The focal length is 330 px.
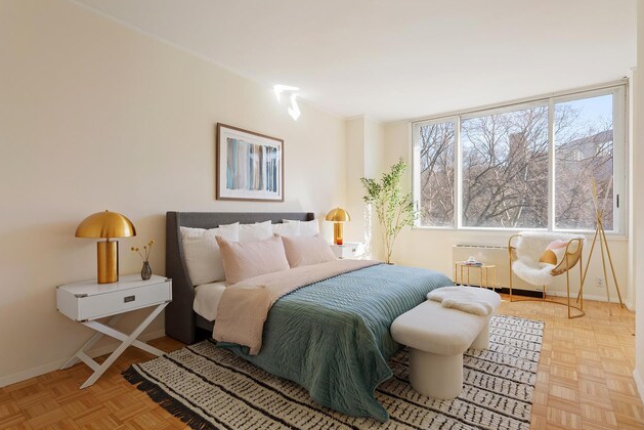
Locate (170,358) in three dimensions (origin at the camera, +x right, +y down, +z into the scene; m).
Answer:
(-1.16, 1.10, 2.53)

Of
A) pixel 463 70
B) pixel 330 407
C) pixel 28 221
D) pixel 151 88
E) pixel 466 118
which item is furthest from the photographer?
pixel 466 118

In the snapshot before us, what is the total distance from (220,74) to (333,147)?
6.98 ft

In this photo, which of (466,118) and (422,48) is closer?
(422,48)

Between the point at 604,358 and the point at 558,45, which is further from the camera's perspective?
the point at 558,45

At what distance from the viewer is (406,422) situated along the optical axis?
5.83 feet

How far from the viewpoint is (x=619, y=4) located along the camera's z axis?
2.55 m

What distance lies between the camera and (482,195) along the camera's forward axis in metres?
5.05

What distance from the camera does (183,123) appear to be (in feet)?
10.5

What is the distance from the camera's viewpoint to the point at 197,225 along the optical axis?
10.4 feet

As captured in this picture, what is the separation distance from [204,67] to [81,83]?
3.83ft

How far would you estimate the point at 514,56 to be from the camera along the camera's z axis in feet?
11.0

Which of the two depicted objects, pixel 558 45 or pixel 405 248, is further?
pixel 405 248

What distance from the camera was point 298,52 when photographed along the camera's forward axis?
3254mm

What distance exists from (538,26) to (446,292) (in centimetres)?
238

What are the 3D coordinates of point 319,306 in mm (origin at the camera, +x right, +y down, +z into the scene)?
(-12, 579, 2095)

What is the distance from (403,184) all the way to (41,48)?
4806mm

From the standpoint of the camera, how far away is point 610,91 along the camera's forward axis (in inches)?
162

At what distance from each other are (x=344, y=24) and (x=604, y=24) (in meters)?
2.20

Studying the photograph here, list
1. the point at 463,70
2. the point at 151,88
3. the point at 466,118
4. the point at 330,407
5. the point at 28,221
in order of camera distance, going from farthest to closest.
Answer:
1. the point at 466,118
2. the point at 463,70
3. the point at 151,88
4. the point at 28,221
5. the point at 330,407

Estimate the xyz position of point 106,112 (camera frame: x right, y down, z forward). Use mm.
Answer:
(-1718, -822, 2654)

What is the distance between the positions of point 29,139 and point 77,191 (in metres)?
0.44

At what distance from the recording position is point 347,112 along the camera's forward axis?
5163 mm
